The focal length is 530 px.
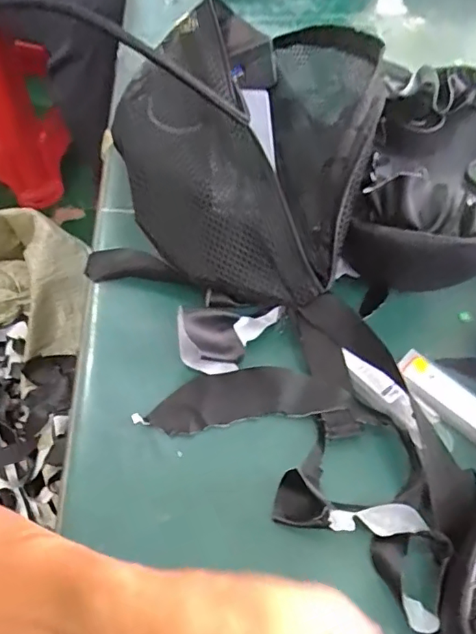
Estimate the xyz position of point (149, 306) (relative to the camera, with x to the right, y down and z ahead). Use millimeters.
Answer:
(-67, -1, 409)

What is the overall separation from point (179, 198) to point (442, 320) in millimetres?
218

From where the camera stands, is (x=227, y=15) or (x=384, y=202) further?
(x=227, y=15)

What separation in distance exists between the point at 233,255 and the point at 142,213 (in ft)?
0.24

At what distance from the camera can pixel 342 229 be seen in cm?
38.1

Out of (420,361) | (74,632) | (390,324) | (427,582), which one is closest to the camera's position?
(74,632)

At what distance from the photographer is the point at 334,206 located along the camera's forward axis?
1.236 feet

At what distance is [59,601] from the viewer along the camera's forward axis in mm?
186

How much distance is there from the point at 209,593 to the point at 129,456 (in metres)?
0.18

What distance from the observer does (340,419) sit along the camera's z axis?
0.35 metres

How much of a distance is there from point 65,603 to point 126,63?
0.53 metres

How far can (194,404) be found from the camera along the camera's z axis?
356mm

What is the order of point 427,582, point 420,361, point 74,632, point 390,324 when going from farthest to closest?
point 390,324
point 420,361
point 427,582
point 74,632

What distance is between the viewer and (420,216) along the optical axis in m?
0.38

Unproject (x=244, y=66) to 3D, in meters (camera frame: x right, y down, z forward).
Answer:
(0.002, -0.181, 0.475)

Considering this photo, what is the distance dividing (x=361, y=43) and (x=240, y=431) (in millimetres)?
342

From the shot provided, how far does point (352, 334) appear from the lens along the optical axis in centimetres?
37.8

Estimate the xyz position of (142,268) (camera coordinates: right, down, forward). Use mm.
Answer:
(-72, -28, 411)

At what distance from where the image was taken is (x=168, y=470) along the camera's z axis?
345mm

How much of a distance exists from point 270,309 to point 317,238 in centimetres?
5.7

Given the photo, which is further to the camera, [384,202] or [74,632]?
[384,202]

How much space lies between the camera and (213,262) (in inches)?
15.81

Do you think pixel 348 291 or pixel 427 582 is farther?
pixel 348 291
